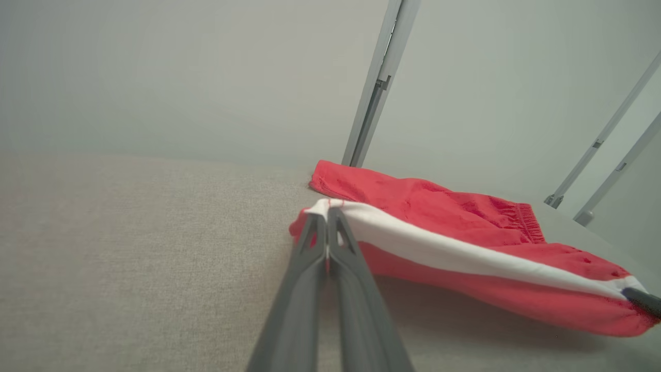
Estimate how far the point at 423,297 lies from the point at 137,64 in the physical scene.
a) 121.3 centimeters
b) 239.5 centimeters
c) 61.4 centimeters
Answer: c
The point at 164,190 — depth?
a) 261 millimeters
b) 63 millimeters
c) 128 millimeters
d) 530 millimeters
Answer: a
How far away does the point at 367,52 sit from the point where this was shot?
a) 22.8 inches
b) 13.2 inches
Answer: a
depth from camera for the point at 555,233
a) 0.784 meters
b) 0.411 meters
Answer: b
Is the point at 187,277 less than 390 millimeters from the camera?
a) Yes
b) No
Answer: a
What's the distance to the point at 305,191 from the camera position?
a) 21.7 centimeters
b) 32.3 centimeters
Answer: b
